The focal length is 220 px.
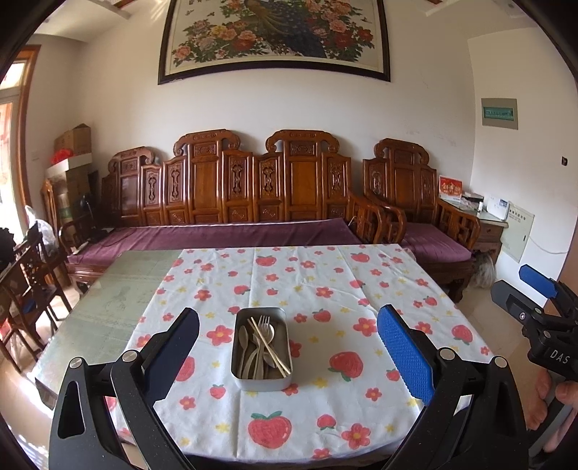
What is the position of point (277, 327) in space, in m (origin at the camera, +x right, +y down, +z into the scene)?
(-0.030, 0.211, 0.546)

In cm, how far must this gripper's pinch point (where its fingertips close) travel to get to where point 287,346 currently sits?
40.7

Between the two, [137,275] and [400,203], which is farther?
[400,203]

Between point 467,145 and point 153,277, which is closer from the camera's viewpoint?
point 153,277

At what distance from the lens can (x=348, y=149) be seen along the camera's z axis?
149.9 cm

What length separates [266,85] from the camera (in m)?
1.274

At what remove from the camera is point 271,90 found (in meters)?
1.296

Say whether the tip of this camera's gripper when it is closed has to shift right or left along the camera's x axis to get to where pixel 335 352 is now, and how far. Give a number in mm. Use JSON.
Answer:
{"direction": "right", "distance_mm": 111}

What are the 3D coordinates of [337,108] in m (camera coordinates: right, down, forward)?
(0.358, -0.998, 1.367)

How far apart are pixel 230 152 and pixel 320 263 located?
1.075 m

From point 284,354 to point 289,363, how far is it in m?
0.033

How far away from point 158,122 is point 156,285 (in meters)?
1.374

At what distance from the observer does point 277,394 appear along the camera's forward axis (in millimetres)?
376

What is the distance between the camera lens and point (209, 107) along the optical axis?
4.312 feet

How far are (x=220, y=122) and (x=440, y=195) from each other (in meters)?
1.866

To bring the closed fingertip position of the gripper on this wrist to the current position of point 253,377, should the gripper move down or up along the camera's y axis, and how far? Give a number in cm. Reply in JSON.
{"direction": "down", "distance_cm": 23.7}

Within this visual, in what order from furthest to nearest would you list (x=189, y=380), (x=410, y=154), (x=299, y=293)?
(x=410, y=154) > (x=299, y=293) > (x=189, y=380)

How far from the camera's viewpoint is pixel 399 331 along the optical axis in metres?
0.087

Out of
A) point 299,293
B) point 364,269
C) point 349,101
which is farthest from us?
point 349,101

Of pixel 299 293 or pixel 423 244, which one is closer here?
pixel 299 293

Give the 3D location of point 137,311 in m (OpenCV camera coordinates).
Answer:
(-0.471, 0.205, 0.555)

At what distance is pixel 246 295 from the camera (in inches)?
26.19

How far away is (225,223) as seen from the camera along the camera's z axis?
1.509 metres

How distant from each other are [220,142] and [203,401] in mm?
1514

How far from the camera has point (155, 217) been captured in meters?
1.496

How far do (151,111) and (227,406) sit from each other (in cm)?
190.8

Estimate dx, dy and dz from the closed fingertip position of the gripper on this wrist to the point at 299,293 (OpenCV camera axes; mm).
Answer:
(34, 111, 549)
